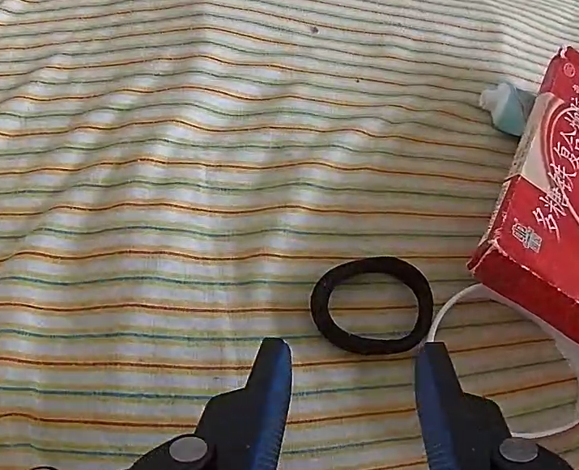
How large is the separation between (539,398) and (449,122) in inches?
4.96

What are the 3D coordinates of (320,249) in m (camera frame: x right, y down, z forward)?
(0.011, 0.005, 0.174)

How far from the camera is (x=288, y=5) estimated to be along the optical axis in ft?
0.76

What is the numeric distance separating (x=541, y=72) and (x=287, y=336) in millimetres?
213

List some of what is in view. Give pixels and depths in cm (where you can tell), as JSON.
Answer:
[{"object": "striped towel", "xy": [186, 172], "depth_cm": 17.8}, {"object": "black ring", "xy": [372, 307]}]

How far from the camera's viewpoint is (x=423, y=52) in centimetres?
23.5

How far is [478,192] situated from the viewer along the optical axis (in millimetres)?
199

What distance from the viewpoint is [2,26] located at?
0.667 ft

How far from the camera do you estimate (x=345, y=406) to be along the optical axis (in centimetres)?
15.0

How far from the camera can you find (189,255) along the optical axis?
0.16 metres

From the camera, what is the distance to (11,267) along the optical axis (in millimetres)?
151

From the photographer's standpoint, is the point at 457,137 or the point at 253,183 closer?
the point at 253,183

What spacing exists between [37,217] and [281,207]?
0.291 feet

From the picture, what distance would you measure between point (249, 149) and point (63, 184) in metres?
0.07

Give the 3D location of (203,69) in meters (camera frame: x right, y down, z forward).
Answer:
(-0.037, -0.069, 0.200)

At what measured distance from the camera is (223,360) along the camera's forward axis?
0.15 meters

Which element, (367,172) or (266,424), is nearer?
(266,424)

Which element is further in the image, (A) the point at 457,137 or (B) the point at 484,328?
(A) the point at 457,137
